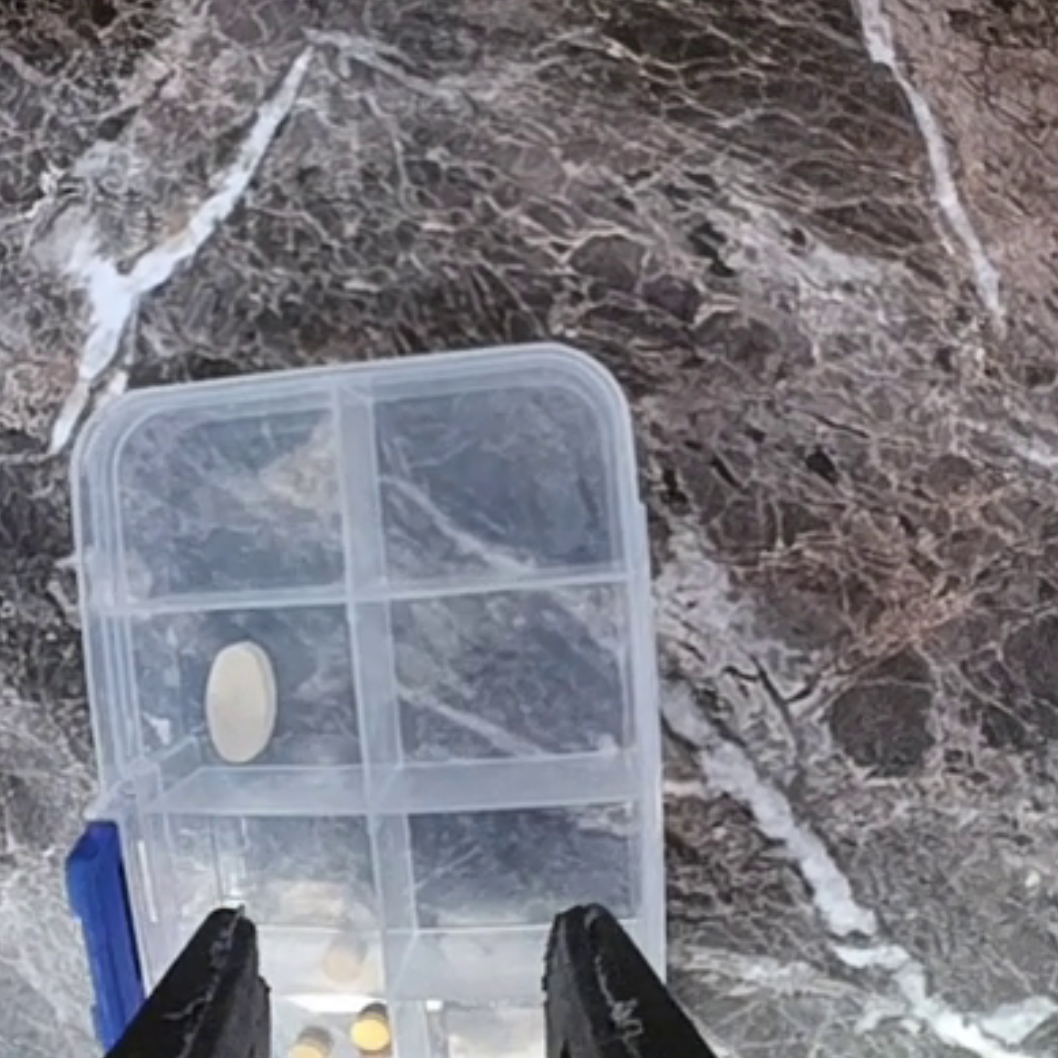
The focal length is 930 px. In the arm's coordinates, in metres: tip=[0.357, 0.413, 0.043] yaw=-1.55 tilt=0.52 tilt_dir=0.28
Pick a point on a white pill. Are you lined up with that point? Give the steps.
White pill: at (240, 681)
Where the gripper would land: (437, 867)
Error right in the image: about -0.025 m
Error up in the image: about 0.027 m
Image right, in the arm's axes = (cos(yaw), sin(yaw)) = (cos(-1.55), sin(-1.55)) = (0.021, -1.000)
Image up, in the arm's axes = (-sin(yaw), cos(yaw)) = (1.000, 0.021)
Move = error right * image right + error up * image up = -0.025 * (0.021, -1.000) + 0.027 * (1.000, 0.021) = (0.026, 0.026) m
New position = tip + move = (0.357, 0.413) + (0.026, 0.026) = (0.383, 0.439) m
Distance to move = sqrt(0.026^2 + 0.026^2) = 0.037 m
Lined up (within 0.02 m)? 0.037 >= 0.02, so no
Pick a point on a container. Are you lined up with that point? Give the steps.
Container: at (420, 529)
Where the gripper would land: (437, 867)
Error right in the image: about -0.002 m
Error up in the image: about 0.046 m
Image right, in the arm's axes = (cos(yaw), sin(yaw)) = (cos(-1.55), sin(-1.55)) = (0.021, -1.000)
Image up, in the arm's axes = (-sin(yaw), cos(yaw)) = (1.000, 0.021)
Move = error right * image right + error up * image up = -0.002 * (0.021, -1.000) + 0.046 * (1.000, 0.021) = (0.046, 0.003) m
New position = tip + move = (0.357, 0.413) + (0.046, 0.003) = (0.403, 0.416) m
Distance to move = sqrt(0.046^2 + 0.003^2) = 0.046 m
Lined up (within 0.02 m)? 0.046 >= 0.02, so no
